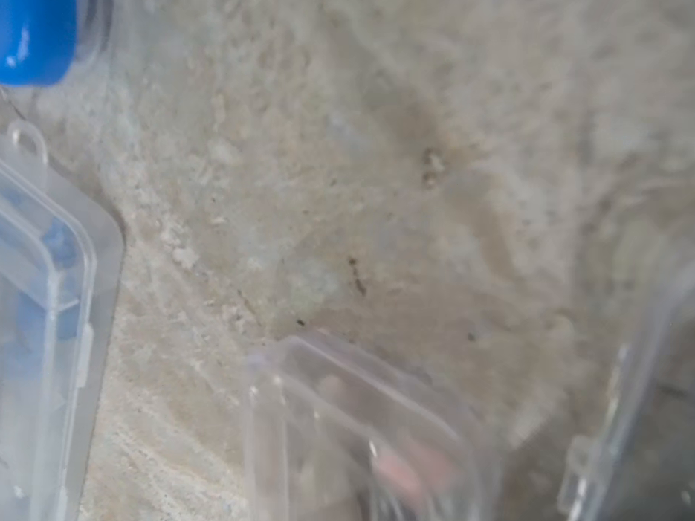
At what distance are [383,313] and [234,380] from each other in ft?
0.138

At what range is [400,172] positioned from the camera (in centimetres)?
7.7

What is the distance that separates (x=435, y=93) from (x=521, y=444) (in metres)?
0.055

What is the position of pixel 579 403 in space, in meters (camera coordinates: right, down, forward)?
(0.036, 0.021, 0.076)

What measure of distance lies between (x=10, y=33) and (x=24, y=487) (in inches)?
4.77

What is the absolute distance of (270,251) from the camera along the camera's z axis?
9.3 centimetres

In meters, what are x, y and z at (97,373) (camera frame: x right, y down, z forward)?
(-0.064, 0.028, 0.129)

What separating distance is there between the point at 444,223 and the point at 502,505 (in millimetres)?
50

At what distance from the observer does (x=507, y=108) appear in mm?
68

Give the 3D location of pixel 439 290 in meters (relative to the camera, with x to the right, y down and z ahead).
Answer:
(0.015, 0.005, 0.080)

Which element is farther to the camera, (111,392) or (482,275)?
(111,392)

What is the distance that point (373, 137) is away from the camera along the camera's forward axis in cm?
7.7

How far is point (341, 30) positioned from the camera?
0.074 meters

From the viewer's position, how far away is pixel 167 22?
0.087 metres

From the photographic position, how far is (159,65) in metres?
0.091

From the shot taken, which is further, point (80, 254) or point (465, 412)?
point (80, 254)

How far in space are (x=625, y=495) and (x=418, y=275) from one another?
47 millimetres

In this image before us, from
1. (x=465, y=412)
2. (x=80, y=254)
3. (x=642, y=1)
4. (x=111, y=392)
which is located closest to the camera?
(x=642, y=1)

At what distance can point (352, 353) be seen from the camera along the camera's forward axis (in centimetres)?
9.2

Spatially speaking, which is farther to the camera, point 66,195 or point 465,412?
point 66,195

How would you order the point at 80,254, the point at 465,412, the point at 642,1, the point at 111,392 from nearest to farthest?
the point at 642,1 < the point at 465,412 < the point at 80,254 < the point at 111,392

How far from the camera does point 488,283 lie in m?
0.076
